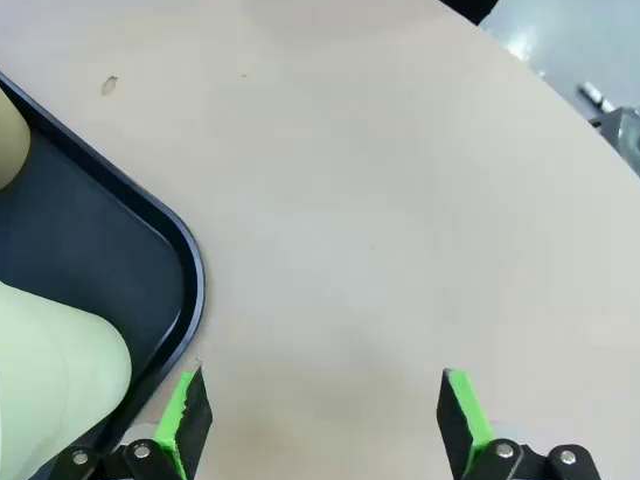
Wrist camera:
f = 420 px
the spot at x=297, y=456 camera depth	22.9 cm
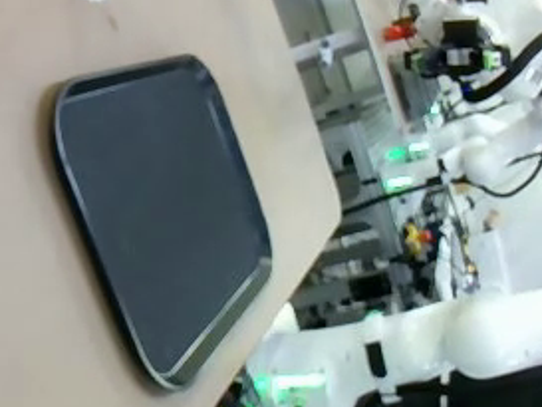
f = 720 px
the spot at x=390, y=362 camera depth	103.2 cm
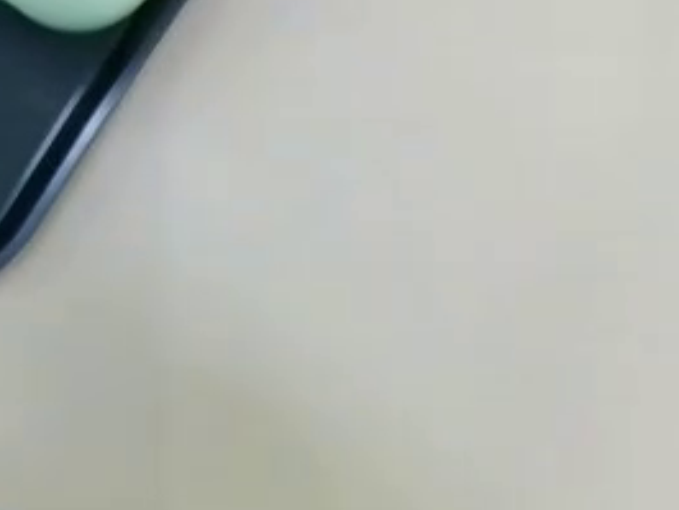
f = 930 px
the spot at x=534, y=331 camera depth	36.7 cm
